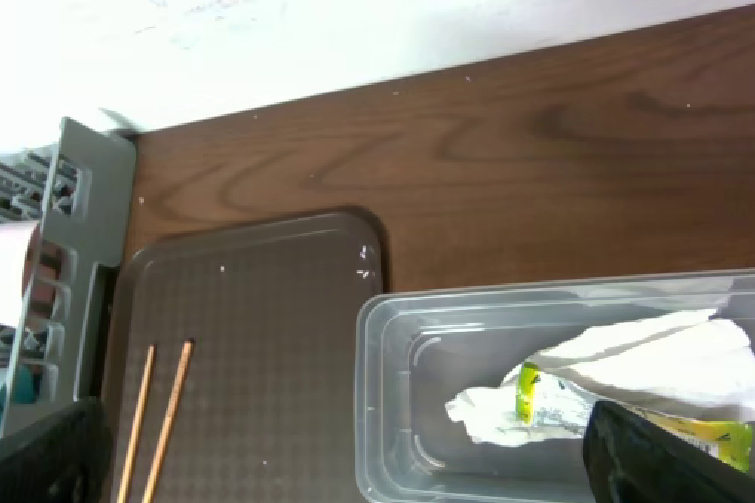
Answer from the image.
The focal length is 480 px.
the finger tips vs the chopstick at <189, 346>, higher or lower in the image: lower
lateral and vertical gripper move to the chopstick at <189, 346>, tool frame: left 154 mm, then down 203 mm
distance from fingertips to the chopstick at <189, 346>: 418 mm
